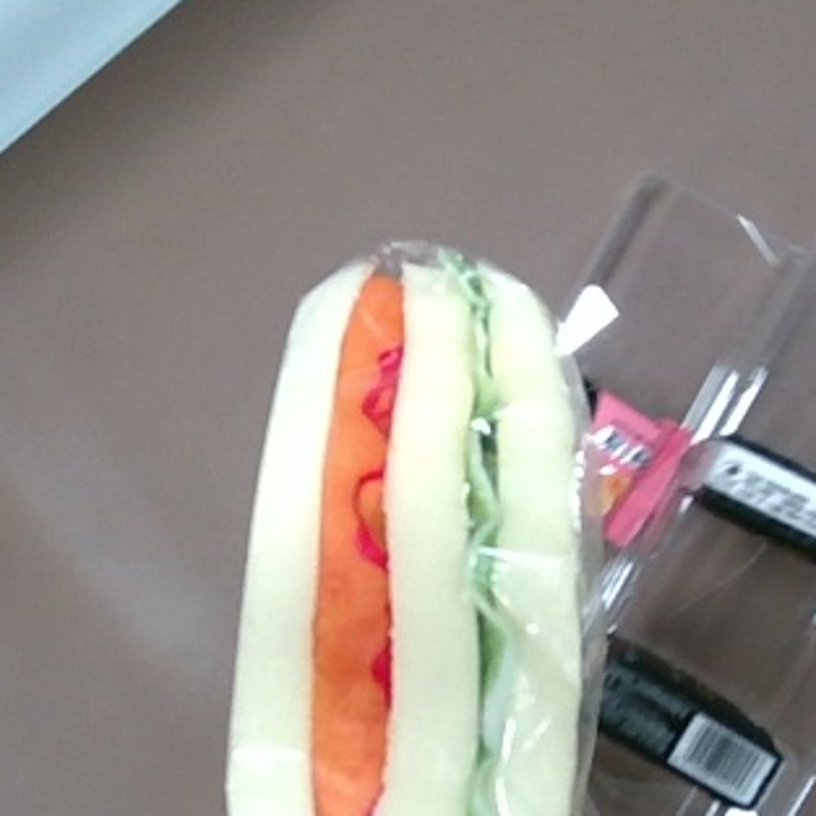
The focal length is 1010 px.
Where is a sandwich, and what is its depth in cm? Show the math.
Location: (410, 713)
Edge pixels: (235, 690), (584, 714)
Size in pixels = sqrt((584 - 235)^2 + (714 - 690)^2) = 350 px
Real size ≈ 4.9 cm
Depth = focal length * real size / size in pixels = 1010 * 4.9 / 350 = 14.1 cm
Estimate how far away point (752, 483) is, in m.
0.347
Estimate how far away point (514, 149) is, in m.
0.496
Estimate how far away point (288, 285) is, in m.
0.513
